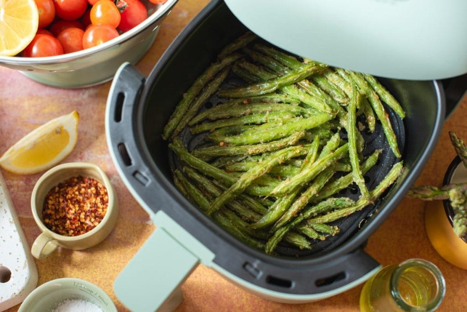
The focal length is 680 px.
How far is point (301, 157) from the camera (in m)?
0.511
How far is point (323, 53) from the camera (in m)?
0.453
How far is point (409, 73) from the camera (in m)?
0.450
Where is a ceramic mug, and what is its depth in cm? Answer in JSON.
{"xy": [61, 240], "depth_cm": 48.9}
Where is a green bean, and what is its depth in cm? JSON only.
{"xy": [273, 131], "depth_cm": 50.7}
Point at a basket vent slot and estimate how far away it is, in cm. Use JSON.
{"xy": [330, 279], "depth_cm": 42.7}
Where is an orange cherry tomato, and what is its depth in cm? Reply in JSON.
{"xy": [98, 35], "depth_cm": 50.8}
